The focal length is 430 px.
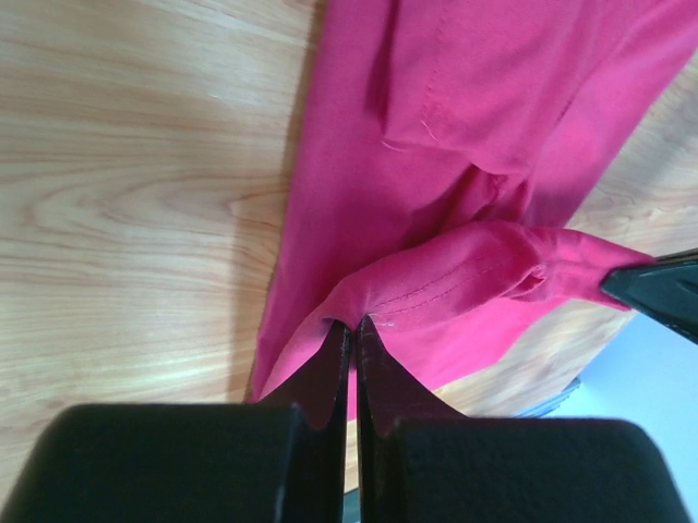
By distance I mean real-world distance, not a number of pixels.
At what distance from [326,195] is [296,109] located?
3.5cm

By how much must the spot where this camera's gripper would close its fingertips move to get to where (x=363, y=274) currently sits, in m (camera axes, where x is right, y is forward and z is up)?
(0.004, 0.018, 0.017)

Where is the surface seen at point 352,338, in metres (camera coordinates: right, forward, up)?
(-0.001, 0.124, -0.021)

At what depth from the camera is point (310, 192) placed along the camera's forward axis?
0.158 meters

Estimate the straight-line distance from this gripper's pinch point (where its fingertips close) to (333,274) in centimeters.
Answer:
4.6

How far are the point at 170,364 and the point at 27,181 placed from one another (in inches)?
4.01

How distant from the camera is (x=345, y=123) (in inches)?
5.75

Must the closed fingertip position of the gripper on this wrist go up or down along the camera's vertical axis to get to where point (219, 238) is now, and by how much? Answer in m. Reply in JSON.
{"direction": "up", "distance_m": 0.030}

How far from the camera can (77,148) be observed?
0.375ft

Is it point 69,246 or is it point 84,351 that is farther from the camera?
point 84,351

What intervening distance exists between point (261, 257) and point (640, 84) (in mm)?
213

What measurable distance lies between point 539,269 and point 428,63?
111 mm

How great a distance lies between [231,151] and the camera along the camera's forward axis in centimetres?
13.7

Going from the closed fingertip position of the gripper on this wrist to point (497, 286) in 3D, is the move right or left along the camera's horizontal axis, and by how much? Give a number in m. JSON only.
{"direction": "right", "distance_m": 0.065}

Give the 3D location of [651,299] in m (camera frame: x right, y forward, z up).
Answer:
(0.163, 0.232, -0.019)

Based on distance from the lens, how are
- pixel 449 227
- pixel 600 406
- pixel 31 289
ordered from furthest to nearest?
pixel 600 406
pixel 449 227
pixel 31 289

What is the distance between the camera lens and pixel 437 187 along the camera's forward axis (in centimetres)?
18.7

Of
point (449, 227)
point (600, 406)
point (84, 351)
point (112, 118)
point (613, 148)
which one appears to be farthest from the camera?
point (600, 406)

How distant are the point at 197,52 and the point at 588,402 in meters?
0.834

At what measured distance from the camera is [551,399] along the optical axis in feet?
2.353

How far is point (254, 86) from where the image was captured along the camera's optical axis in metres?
0.127

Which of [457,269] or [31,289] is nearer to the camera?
[31,289]

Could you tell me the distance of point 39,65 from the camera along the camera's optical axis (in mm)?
99

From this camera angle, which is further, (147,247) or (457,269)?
(457,269)

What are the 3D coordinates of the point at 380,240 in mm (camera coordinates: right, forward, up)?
(11, 191, 11)

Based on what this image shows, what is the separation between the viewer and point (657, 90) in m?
0.229

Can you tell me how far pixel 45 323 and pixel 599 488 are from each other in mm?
169
